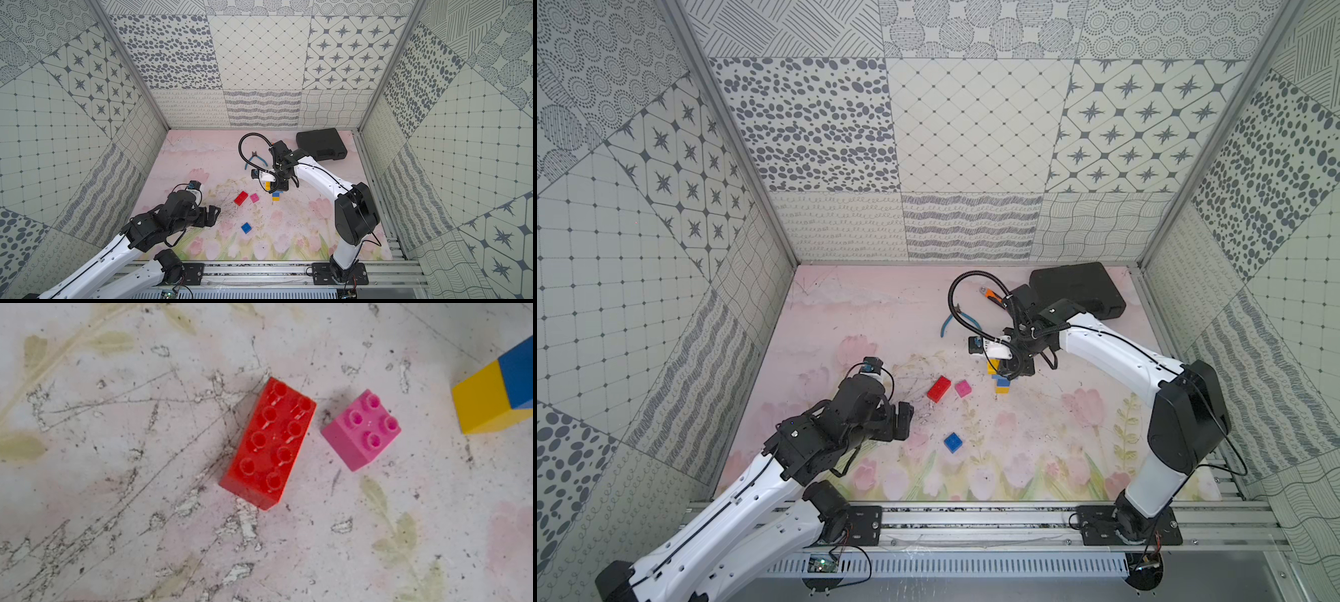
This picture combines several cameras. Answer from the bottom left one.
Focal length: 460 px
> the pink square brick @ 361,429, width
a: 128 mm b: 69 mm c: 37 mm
c
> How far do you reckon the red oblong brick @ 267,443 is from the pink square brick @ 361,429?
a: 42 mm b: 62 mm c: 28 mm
b
